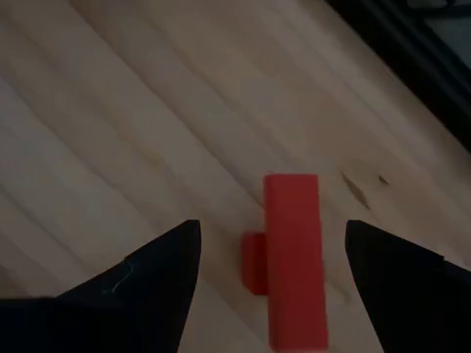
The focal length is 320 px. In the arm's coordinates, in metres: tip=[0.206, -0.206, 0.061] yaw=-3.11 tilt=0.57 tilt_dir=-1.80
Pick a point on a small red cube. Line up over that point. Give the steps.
Small red cube: pixel (252, 264)
Going straight down, the gripper lands at: (246, 233)
Offset right in the picture ≈ 0.001 m
Offset up in the picture ≈ -0.015 m
Picture right, in the arm's axes = (cos(yaw), sin(yaw)) = (cos(-3.11), sin(-3.11)) = (-1.000, -0.032)
Picture up, in the arm's axes = (-sin(yaw), cos(yaw)) = (0.032, -1.000)
Move = offset right × picture right + offset up × picture up = 0.001 × (-1.000, -0.032) + (-0.015) × (0.032, -1.000) = (-0.001, 0.015) m
New position = tip + move = (0.206, -0.206) + (-0.001, 0.015) = (0.205, -0.191) m
Distance to move = √((-0.001)² + 0.015²) = 0.015 m
Already lined up (within 0.02 m)? 0.015 < 0.02, so yes
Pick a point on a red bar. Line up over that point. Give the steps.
Red bar: pixel (293, 257)
Going straight down, the gripper lands at: (246, 233)
Offset right in the picture ≈ 0.015 m
Offset up in the picture ≈ -0.010 m
Picture right, in the arm's axes = (cos(yaw), sin(yaw)) = (cos(-3.11), sin(-3.11)) = (-1.000, -0.032)
Picture up, in the arm's axes = (-sin(yaw), cos(yaw)) = (0.032, -1.000)
Move = offset right × picture right + offset up × picture up = 0.015 × (-1.000, -0.032) + (-0.010) × (0.032, -1.000) = (-0.015, 0.010) m
New position = tip + move = (0.206, -0.206) + (-0.015, 0.010) = (0.191, -0.196) m
Distance to move = √((-0.015)² + 0.010²) = 0.018 m
Already lined up (within 0.02 m)? 0.018 < 0.02, so yes
